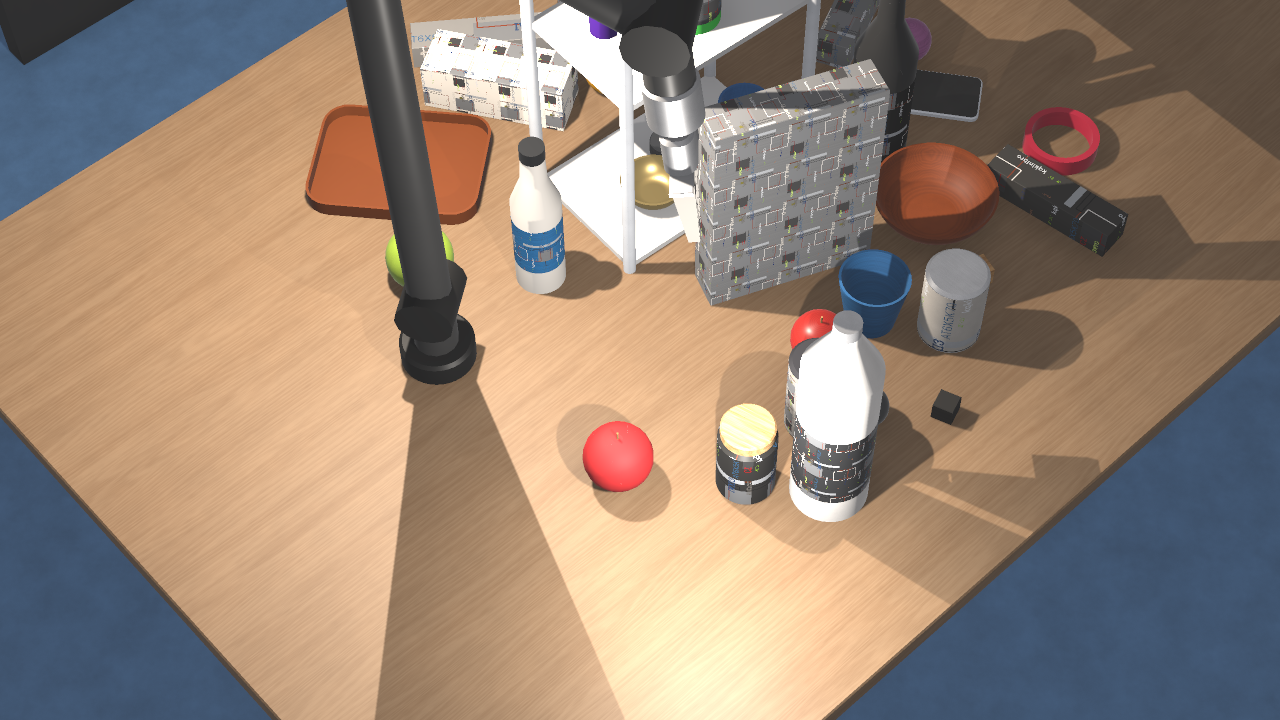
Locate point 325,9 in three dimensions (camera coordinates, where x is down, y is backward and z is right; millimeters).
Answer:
(-623, -3758, -559)

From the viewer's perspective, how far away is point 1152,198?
260.1 cm

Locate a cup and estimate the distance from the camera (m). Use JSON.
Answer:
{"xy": [874, 289], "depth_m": 2.499}

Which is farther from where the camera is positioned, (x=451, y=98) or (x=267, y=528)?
(x=451, y=98)

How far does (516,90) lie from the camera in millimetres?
2633

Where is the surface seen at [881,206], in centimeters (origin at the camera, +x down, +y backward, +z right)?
(-18.6, -256.3, 29.3)

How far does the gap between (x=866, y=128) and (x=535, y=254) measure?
1.353 feet

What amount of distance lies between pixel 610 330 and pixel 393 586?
415 mm

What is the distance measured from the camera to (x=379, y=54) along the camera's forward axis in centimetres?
202.9

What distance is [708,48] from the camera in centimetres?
236.8

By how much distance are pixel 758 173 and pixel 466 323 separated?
0.388 m

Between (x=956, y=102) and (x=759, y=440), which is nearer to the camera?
(x=759, y=440)

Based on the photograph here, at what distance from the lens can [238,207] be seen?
8.550 ft

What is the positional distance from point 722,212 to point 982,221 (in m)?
0.364

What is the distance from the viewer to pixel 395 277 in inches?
98.20

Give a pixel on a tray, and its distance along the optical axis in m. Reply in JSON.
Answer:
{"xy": [357, 170], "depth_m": 2.635}

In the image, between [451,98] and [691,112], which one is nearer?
[691,112]

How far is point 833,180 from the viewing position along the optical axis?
240.5 centimetres

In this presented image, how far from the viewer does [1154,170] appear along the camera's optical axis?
2.627 metres
